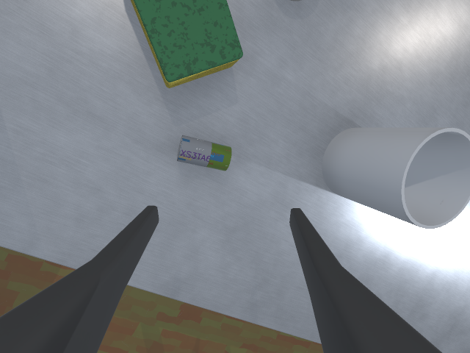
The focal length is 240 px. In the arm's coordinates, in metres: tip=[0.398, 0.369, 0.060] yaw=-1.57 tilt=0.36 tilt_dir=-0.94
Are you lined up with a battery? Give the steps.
Battery: pixel (204, 153)
Going straight down, the gripper lands at: (198, 177)
Offset right in the image ≈ 0.002 m
Offset up in the image ≈ 0.028 m
Image right, in the arm's axes = (cos(yaw), sin(yaw)) = (cos(-1.57), sin(-1.57)) = (0.001, -1.000)
Image up, in the arm's axes = (-sin(yaw), cos(yaw)) = (1.000, 0.001)
Move = offset right × image right + offset up × image up = 0.002 × (0.001, -1.000) + 0.028 × (1.000, 0.001) = (0.028, -0.002) m
Goal = tip + move = (0.398, 0.369) + (0.028, -0.002) = (0.426, 0.367) m
Length of the move = √(0.028² + (-0.002)²) = 0.028 m
Lined up (within 0.02 m)? 0.028 ≥ 0.02, so no
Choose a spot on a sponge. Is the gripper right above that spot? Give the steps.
Sponge: pixel (189, 37)
Going straight down, the gripper lands at: (198, 177)
Offset right in the image ≈ -0.011 m
Offset up in the image ≈ 0.124 m
Image right, in the arm's axes = (cos(yaw), sin(yaw)) = (cos(-1.57), sin(-1.57)) = (0.001, -1.000)
Image up, in the arm's axes = (-sin(yaw), cos(yaw)) = (1.000, 0.001)
Move = offset right × image right + offset up × image up = -0.011 × (0.001, -1.000) + 0.124 × (1.000, 0.001) = (0.124, 0.011) m
Goal = tip + move = (0.398, 0.369) + (0.124, 0.011) = (0.522, 0.380) m
Length of the move = √(0.124² + 0.011²) = 0.124 m
Lined up (within 0.02 m)? 0.124 ≥ 0.02, so no
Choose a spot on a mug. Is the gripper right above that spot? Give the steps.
Mug: pixel (385, 167)
Going straight down, the gripper lands at: (198, 177)
Offset right in the image ≈ 0.153 m
Offset up in the image ≈ 0.020 m
Image right, in the arm's axes = (cos(yaw), sin(yaw)) = (cos(-1.57), sin(-1.57)) = (0.001, -1.000)
Image up, in the arm's axes = (-sin(yaw), cos(yaw)) = (1.000, 0.001)
Move = offset right × image right + offset up × image up = 0.153 × (0.001, -1.000) + 0.020 × (1.000, 0.001) = (0.020, -0.153) m
Goal = tip + move = (0.398, 0.369) + (0.020, -0.153) = (0.418, 0.216) m
Length of the move = √(0.020² + (-0.153)²) = 0.154 m
Lined up (within 0.02 m)? 0.154 ≥ 0.02, so no
